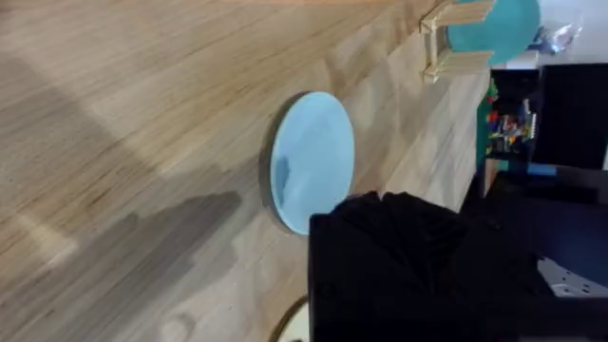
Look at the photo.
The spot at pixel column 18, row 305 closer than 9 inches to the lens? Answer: yes
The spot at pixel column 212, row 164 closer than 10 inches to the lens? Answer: yes
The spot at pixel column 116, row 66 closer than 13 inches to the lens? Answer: yes
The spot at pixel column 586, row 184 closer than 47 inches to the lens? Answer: no
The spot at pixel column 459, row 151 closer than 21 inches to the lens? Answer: no
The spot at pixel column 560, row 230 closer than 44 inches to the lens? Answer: no
